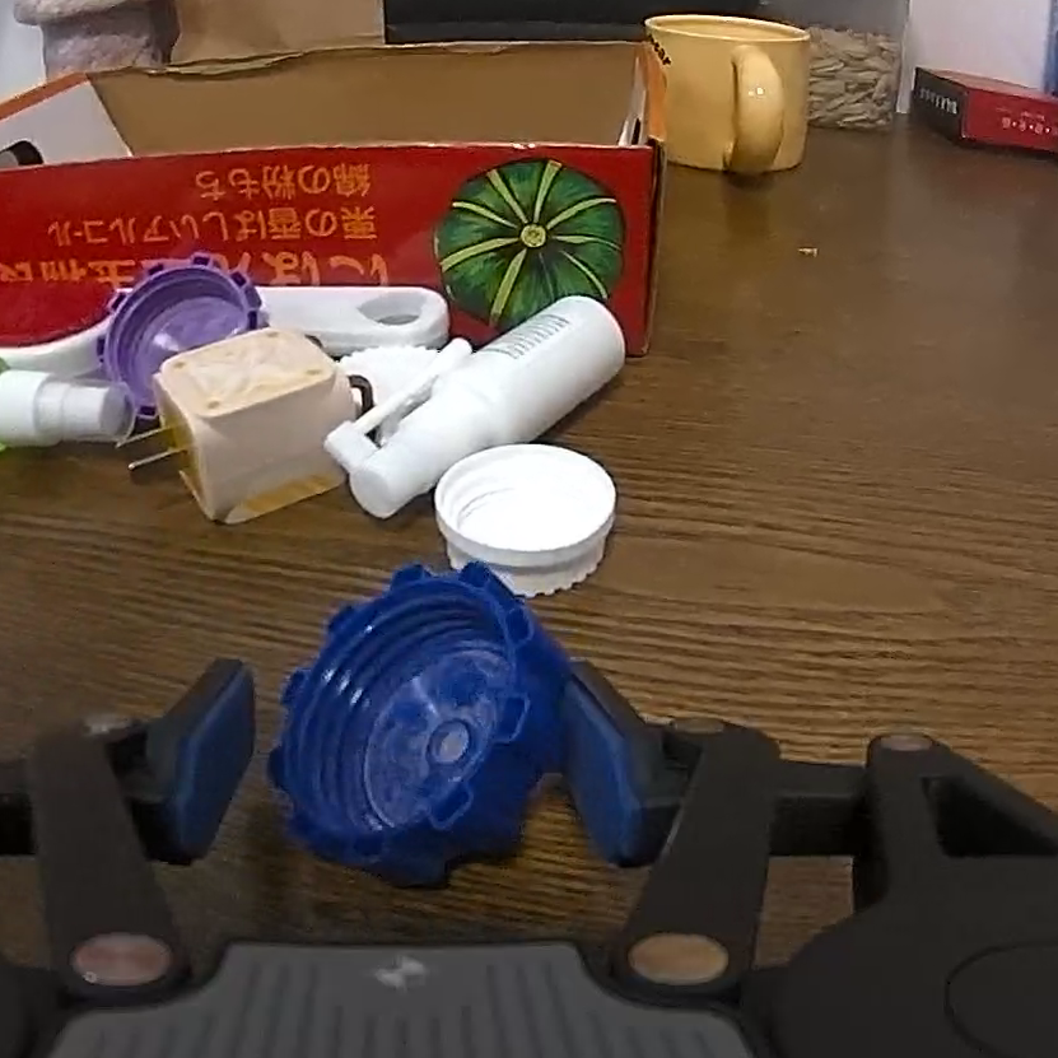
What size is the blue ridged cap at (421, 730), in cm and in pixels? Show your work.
Physical size ~ 4.8 cm
Edges: (340, 863), (507, 590)
Size in pixels = sqrt((507 - 340)**2 + (863 - 590)**2) = 320 px
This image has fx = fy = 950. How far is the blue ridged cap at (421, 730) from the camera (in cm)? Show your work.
Depth = focal length * physical size / size in pixels = 950 * 4.8 / 320 = 14.2 cm
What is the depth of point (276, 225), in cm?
30.4
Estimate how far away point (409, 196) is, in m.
0.289
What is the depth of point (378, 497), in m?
0.229
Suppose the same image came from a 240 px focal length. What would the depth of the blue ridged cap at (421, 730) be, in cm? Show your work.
Depth = focal length * physical size / size in pixels = 240 * 4.8 / 320 = 3.6 cm
